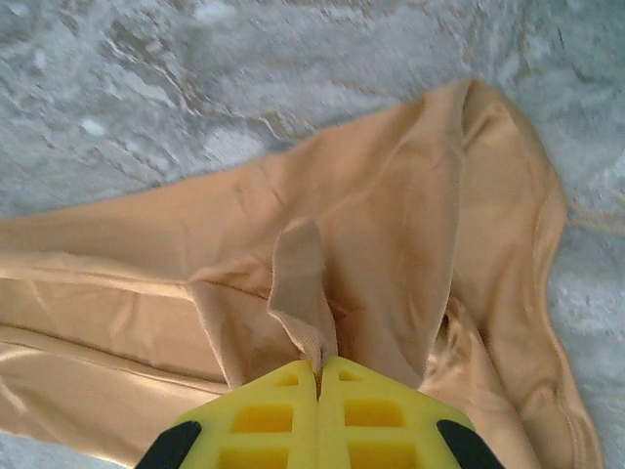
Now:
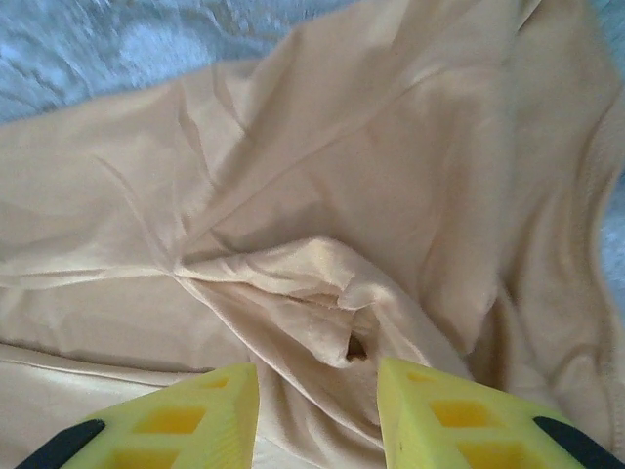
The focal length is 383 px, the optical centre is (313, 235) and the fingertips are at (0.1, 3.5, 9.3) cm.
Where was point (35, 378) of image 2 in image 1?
[132, 383]
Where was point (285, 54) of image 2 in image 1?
[317, 149]
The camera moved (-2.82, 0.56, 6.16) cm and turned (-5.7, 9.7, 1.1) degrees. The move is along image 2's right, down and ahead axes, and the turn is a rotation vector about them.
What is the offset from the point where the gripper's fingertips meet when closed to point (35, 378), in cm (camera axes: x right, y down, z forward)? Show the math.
Same point in image 1: (132, 383)
Lens distortion: small
With the camera's turn undone = (132, 383) rotated by (5.7, -9.7, -1.1) degrees = (56, 357)
Parallax in x = 56 - 35 = 21 px
Pixels from centre = 56 - 313 = -257 px
Depth = (focal length · move right - pixels from centre · move ahead) / parallax = (383 · (-2.82) - (-257) · 6.16) / 21 = (-1080.06 - (-1583.12)) / 21 = 503.06 / 21 = 24.0 cm
Right of the camera ≈ -17.6 cm
Down from the camera ≈ 9.2 cm
From the fingertips = (right, down, depth) - fingertips = (-17.6, 9.2, 24.0) - (0.1, 3.5, 9.3) = (-17.7, 5.7, 14.7) cm
Between the fingers? no
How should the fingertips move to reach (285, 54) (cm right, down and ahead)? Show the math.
Same point in image 1: (317, 149)
Lens distortion: small
With the camera's turn undone = (317, 149) rotated by (5.7, -9.7, -1.1) degrees = (249, 107)
Parallax in y = 107 - 54 = 53 px
Pixels from centre = 107 - 235 = -128 px
Depth = (focal length · move down - pixels from centre · move ahead) / parallax = (383 · 0.56 - (-128) · 6.16) / 53 = (214.48 - (-788.48)) / 53 = 1002.96 / 53 = 18.9 cm
Right of the camera = (x - centre x) · depth / focal length = (285 - 313) · 18.9 / 383 = -1.4 cm
Down from the camera = (y - centre y) · depth / focal length = (54 - 235) · 18.9 / 383 = -8.9 cm
From the fingertips = (right, down, depth) - fingertips = (-1.4, -8.9, 18.9) - (0.1, 3.5, 9.3) = (-1.5, -12.4, 9.6) cm
Between the fingers? no
